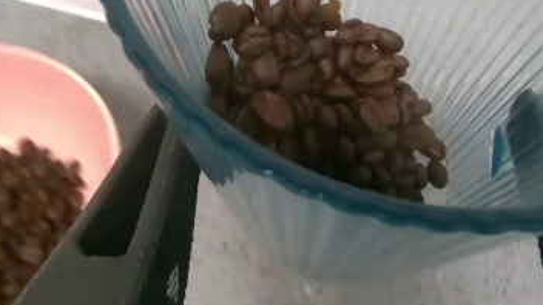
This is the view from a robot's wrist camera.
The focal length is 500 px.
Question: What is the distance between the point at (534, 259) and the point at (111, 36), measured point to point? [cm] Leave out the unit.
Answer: 32.0

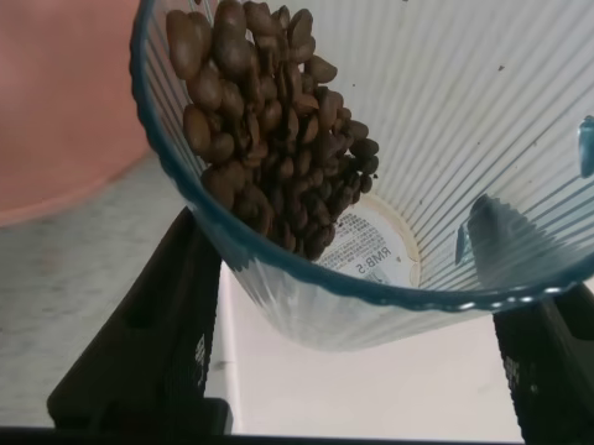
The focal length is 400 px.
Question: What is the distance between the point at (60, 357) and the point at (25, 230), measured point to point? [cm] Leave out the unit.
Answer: 7.5

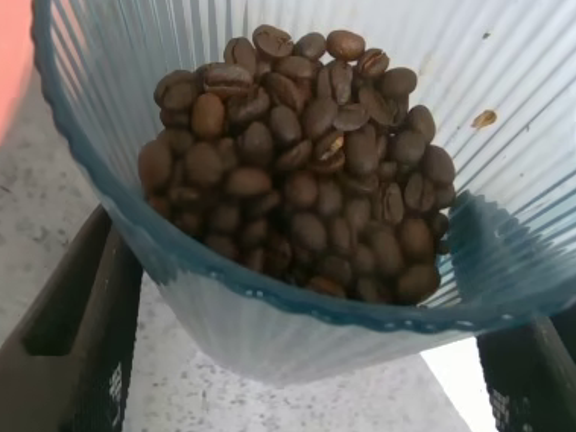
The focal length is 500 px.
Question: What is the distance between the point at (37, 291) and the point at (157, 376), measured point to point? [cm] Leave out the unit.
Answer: 7.2

